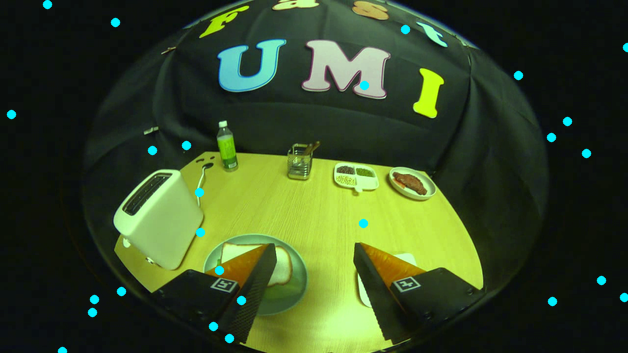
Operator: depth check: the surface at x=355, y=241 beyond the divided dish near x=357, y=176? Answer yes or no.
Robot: No.
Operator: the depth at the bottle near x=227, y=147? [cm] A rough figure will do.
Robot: Around 52 cm.
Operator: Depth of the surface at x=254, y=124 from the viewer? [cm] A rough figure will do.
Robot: Around 66 cm.
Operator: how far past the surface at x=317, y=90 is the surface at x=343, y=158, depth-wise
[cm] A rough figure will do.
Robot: Around 20 cm.
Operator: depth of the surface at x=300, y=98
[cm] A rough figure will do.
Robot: Around 58 cm.
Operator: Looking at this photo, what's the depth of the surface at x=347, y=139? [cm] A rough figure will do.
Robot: Around 70 cm.
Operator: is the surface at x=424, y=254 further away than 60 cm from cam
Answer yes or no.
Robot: No.
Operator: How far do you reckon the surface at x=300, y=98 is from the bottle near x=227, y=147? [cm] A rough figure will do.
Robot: Around 37 cm.
